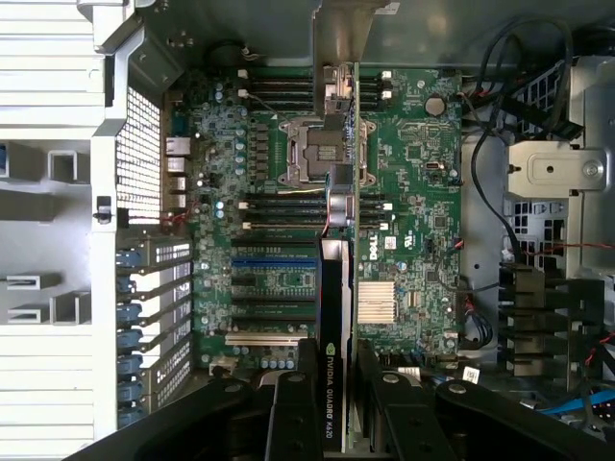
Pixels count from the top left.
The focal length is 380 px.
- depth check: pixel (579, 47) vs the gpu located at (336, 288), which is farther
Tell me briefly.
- Comparing the gpu located at (336, 288) and pixel (579, 47), the more distant object is pixel (579, 47).
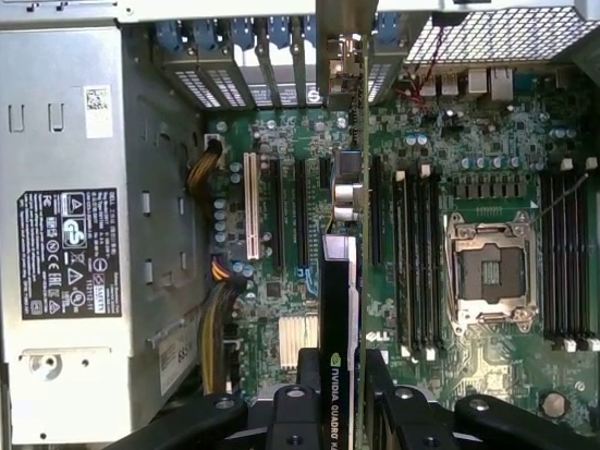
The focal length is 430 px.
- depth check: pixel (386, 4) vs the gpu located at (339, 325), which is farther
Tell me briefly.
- Comparing the gpu located at (339, 325) and pixel (386, 4), the more distant object is pixel (386, 4).
